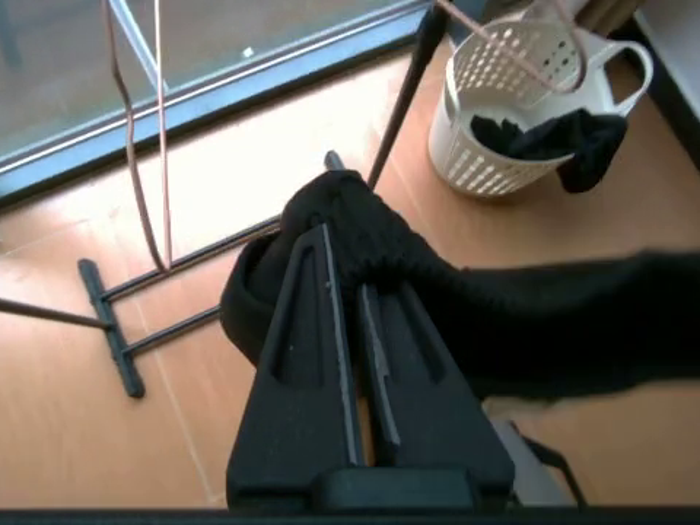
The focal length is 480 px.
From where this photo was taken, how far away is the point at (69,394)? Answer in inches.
46.2 inches.
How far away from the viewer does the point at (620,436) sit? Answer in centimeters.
131.7 centimeters.
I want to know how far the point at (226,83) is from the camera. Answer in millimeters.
1366 millimeters.
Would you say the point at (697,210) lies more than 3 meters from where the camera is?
No.
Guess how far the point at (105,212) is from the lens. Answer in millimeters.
1279 millimeters.
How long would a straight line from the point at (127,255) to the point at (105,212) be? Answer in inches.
5.7 inches.
